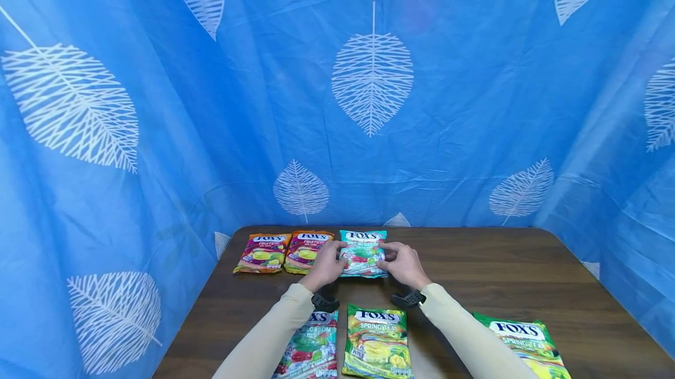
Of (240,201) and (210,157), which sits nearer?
(210,157)

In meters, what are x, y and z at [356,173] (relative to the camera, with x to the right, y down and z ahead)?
(0.059, -0.048, 0.678)

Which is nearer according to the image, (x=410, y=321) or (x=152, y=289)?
(x=152, y=289)

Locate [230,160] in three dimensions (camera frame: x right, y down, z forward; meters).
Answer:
(-0.282, -0.087, 0.665)

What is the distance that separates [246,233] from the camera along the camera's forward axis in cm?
79.7

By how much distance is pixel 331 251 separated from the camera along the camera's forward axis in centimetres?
58.4

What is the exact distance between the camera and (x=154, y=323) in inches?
19.22

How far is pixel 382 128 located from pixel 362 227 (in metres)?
0.401

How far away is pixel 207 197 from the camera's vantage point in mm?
683

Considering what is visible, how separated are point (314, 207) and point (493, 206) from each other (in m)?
0.531

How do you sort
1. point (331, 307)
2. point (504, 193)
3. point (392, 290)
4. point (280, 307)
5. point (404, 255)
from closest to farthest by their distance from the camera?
point (280, 307), point (331, 307), point (404, 255), point (392, 290), point (504, 193)

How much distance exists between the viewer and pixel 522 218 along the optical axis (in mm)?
752

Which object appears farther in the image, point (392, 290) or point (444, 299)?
point (392, 290)

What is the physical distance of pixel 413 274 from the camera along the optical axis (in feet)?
1.677

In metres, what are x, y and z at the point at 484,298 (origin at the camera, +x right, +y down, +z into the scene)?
(0.353, 0.287, 0.583)

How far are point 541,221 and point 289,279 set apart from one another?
769mm

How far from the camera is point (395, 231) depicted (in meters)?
0.799

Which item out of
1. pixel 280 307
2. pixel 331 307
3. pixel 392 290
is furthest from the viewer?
pixel 392 290

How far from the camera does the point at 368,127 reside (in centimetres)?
57.7

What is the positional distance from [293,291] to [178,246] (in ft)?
0.974

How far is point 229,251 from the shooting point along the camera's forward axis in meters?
0.745

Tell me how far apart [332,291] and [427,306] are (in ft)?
0.795

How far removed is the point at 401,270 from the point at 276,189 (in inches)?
16.26
